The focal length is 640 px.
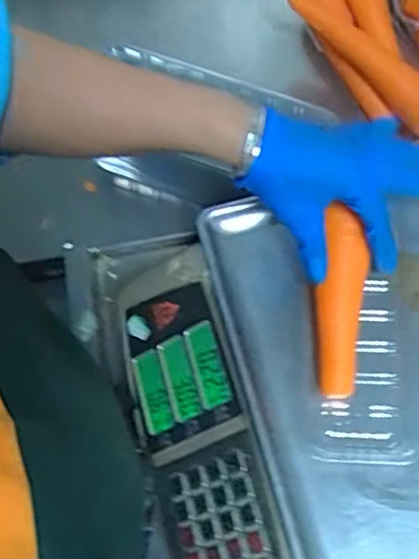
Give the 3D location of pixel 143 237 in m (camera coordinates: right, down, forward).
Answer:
(-0.062, -0.038, 0.663)

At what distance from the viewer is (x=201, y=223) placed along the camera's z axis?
1.737 ft

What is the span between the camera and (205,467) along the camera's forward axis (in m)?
0.508

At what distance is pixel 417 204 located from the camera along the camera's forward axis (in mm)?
535

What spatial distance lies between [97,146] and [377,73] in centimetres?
35.1

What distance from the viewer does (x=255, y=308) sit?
50.7 centimetres

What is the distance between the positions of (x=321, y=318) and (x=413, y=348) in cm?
7.9

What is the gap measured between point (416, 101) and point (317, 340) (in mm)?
309

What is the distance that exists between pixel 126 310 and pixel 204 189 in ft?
0.448

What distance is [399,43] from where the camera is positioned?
70.1 cm

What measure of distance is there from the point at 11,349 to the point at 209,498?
0.228 metres

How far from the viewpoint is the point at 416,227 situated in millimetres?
525

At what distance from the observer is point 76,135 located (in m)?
0.428

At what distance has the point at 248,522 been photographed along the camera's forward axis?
0.473 m

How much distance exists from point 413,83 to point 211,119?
1.046ft

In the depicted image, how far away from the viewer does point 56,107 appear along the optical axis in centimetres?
41.3

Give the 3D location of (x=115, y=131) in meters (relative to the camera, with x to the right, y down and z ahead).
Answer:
(-0.055, -0.089, 0.420)

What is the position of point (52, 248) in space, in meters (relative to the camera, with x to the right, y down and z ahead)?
(-0.151, -0.026, 0.673)
